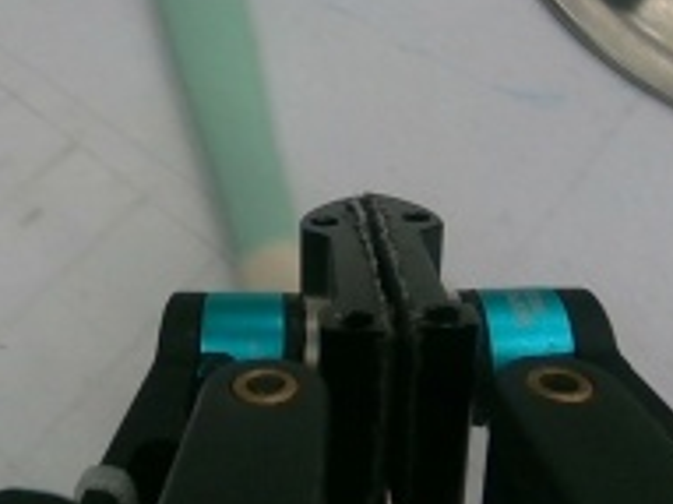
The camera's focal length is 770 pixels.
Is the point at (495, 315) in front of the point at (188, 248), as seen from the camera?
a: Yes
b: No
-> a
Give me the depth of the spatula located at (220, 79).
a: 10.5 inches
b: 5.7 inches
c: 3.1 inches
d: 1.7 inches
-> b
Would you say the point at (607, 128) sits under 3 inches away from the camera?
a: No
b: Yes
-> a
What depth would a depth sensor at the camera report for the point at (431, 181)?
a: 5.4 inches
b: 3.0 inches
-> a
How far from the camera would you say the point at (167, 252) is?
a: 5.1 inches
b: 8.4 inches
-> a
what depth is the point at (332, 170) at
a: 5.4 inches
b: 3.8 inches
c: 2.7 inches
-> a
How far does the camera sit from the point at (160, 276)?
a: 10.7 inches
b: 5.0 inches
-> b
